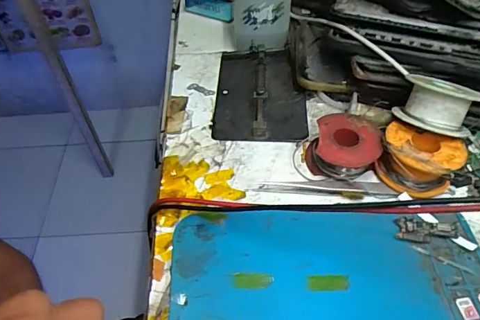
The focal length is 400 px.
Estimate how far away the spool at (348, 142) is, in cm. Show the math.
Edges: (305, 148), (383, 148)
Actual span ~ 5.9 cm
Apparent span = 383 - 305 = 78 px
Depth = focal length * actual span / apparent span = 400 * 5.9 / 78 = 30.3 cm
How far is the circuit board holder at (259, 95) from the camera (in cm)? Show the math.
Edges: (215, 97), (305, 96)
Actual span ~ 8.1 cm
Apparent span = sqrt((305 - 215)**2 + (97 - 96)**2) = 90 px
Depth = focal length * actual span / apparent span = 400 * 8.1 / 90 = 36.0 cm
